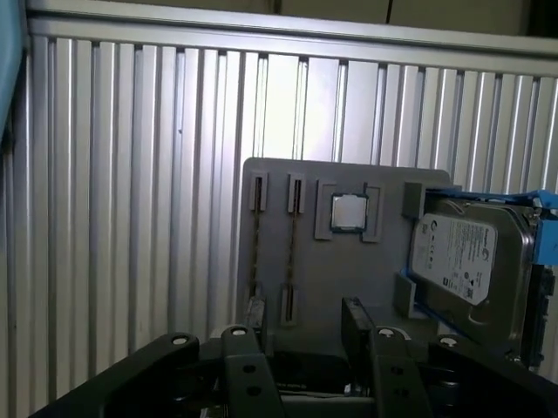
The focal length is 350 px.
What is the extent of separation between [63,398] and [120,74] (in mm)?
321

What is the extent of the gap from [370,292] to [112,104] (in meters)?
0.314

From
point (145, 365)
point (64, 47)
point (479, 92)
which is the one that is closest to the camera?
point (145, 365)

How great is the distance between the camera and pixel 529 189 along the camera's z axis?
354 millimetres

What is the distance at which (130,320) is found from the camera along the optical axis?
1.148 ft

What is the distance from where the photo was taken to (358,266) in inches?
13.60

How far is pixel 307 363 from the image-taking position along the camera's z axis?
310 millimetres

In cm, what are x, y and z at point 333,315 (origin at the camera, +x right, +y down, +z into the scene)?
(5.5, 10.4, 34.9)

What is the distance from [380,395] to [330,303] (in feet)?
0.907

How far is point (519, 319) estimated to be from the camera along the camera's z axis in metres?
0.205

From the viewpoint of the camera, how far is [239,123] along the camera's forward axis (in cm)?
33.5

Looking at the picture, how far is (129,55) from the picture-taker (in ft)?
1.063

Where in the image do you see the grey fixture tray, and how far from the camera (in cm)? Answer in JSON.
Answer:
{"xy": [349, 279], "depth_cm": 34.6}

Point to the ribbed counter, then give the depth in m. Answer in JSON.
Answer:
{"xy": [132, 219], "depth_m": 0.340}

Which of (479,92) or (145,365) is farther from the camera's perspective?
(479,92)

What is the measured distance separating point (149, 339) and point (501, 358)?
0.334m

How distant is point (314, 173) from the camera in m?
0.334

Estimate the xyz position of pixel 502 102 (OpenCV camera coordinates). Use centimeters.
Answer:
(22.6, -11.2, 34.5)

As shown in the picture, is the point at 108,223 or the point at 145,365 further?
the point at 108,223
